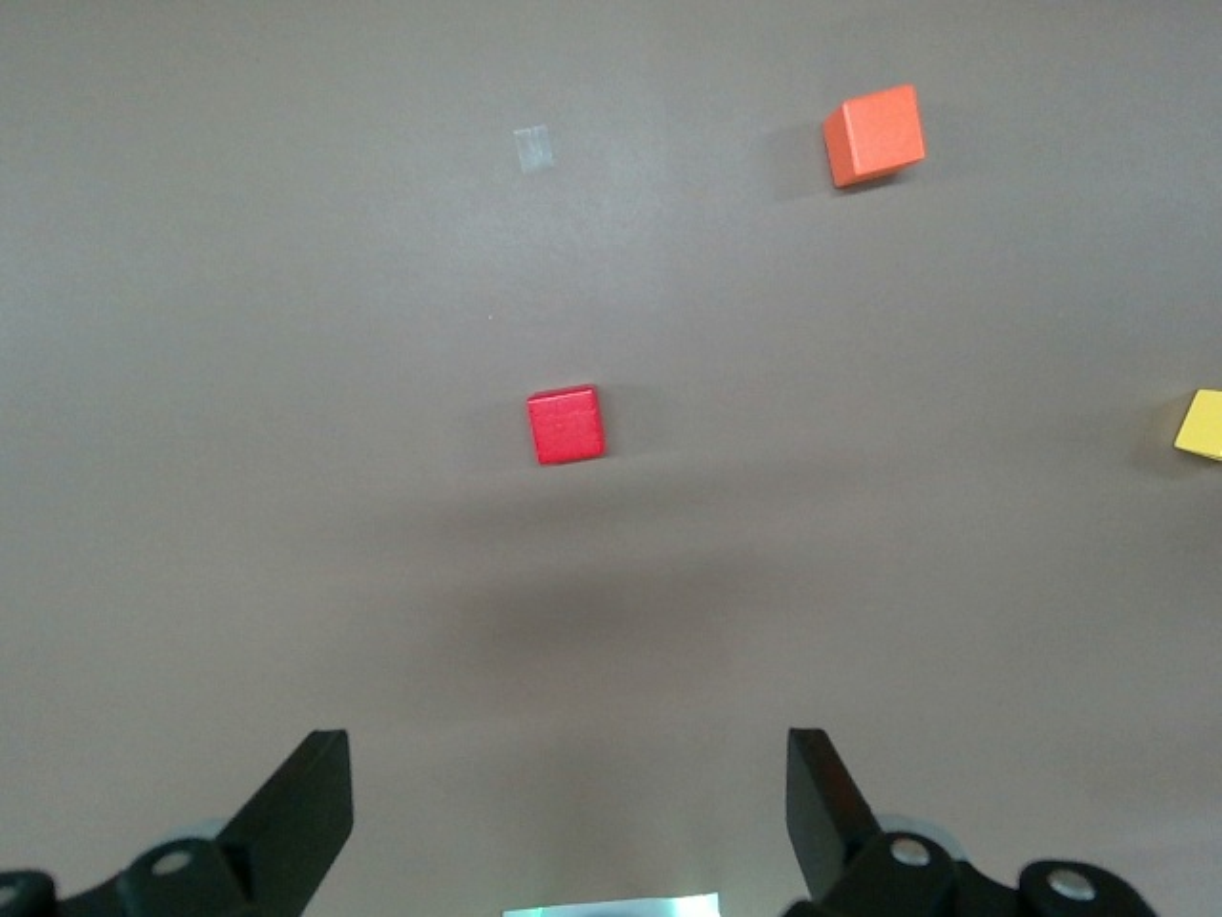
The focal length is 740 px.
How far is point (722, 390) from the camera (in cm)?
57.7
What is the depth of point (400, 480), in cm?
58.4
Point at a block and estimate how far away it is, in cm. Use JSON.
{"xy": [871, 134], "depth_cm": 50.1}
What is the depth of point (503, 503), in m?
0.59
